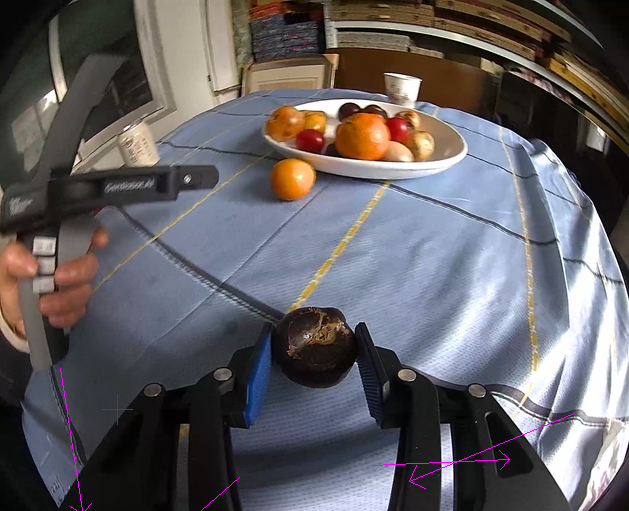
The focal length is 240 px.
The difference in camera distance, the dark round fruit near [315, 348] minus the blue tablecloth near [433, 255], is -6.6 cm.
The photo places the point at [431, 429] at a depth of 4.9 cm.
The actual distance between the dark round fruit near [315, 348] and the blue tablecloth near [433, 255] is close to 11.9 cm.
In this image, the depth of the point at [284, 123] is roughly 22.8 cm.
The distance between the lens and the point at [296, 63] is 104.7 cm.
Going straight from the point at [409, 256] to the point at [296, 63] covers 149.4 cm.
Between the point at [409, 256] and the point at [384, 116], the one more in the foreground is the point at [409, 256].
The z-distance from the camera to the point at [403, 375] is 7.4 cm.
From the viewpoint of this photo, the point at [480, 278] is 15.0 cm away.
